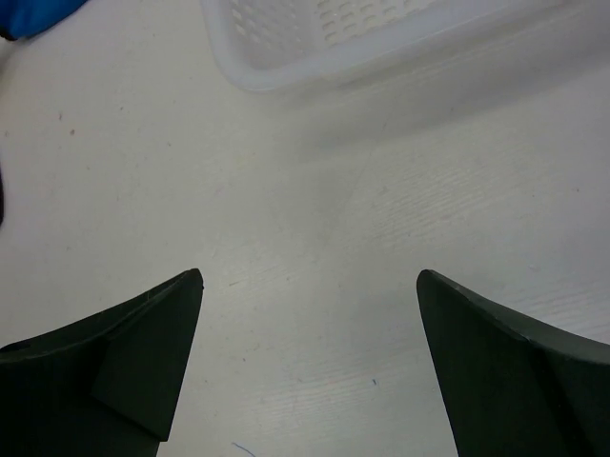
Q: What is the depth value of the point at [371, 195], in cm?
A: 28.7
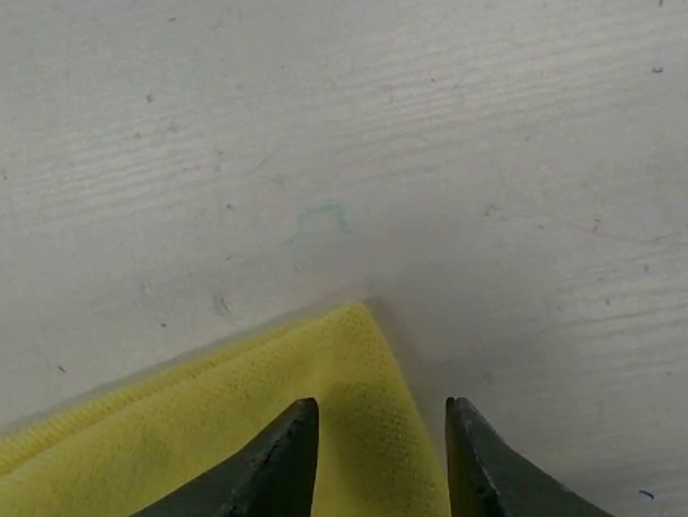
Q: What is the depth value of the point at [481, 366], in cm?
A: 17.0
